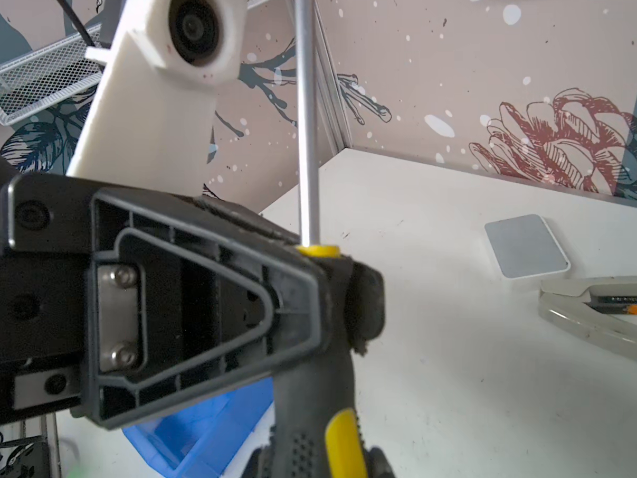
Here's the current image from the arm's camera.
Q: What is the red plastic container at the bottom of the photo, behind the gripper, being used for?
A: The plastic container there is blue, not red, and its use isn't clear from the photo.
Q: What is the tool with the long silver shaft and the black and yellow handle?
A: Screwdriver
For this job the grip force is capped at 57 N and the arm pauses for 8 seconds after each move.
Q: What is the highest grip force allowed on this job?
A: 57 N
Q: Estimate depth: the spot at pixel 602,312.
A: It's about 34.0 centimeters away.
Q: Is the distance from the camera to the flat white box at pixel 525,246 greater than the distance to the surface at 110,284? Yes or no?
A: yes
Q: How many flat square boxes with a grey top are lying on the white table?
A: There is one flat square box with a grey top on the table.
